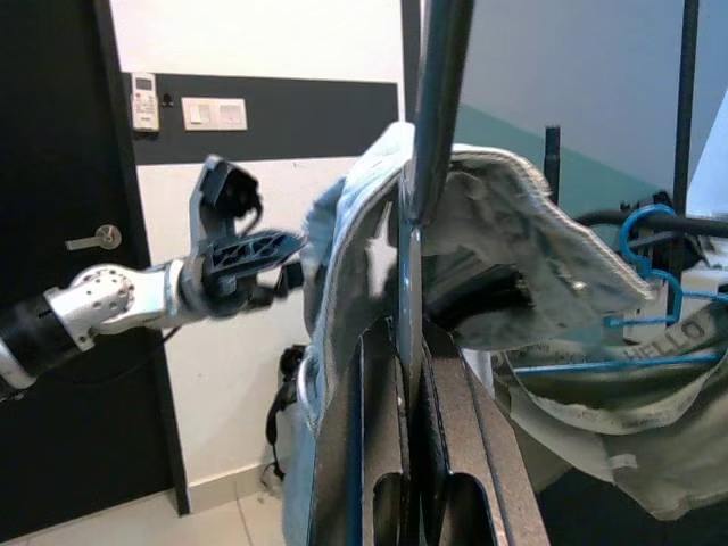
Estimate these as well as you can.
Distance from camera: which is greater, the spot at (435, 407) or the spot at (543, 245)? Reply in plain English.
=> I think the spot at (543, 245).
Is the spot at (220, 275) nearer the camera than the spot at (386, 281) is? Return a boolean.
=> False
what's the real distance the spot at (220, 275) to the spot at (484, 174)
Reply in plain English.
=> Looks like 12.5in.
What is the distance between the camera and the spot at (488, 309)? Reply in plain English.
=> About 5.3in from the camera.
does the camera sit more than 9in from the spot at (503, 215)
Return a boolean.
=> False
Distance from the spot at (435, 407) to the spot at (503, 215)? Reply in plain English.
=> approx 2.2in
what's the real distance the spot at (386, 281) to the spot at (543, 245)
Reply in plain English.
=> Somewhere around 1.6in.
